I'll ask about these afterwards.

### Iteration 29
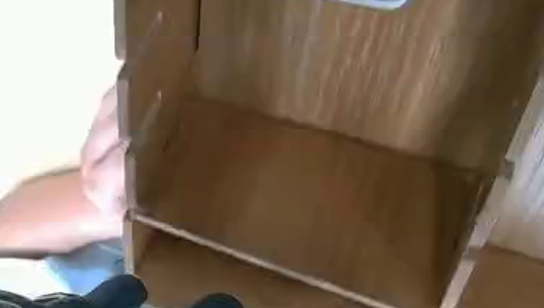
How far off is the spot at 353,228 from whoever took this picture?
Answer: Approx. 7.8 inches.
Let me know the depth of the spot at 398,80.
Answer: Approx. 7.8 inches.
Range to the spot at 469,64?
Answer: Approx. 7.4 inches.
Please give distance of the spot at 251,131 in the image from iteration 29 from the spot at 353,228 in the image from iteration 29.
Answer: Approx. 1.9 inches.

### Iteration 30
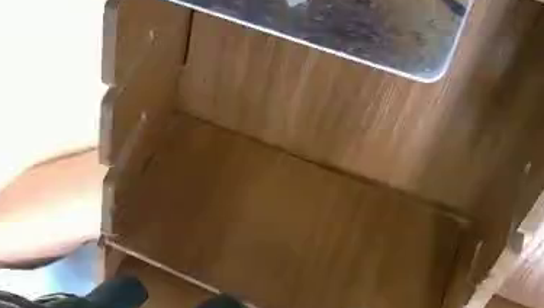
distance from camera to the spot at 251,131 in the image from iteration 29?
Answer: Approx. 8.6 inches.
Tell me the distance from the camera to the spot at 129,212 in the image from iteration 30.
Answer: Approx. 7.8 inches.
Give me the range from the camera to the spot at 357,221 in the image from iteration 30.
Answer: Approx. 8.0 inches.
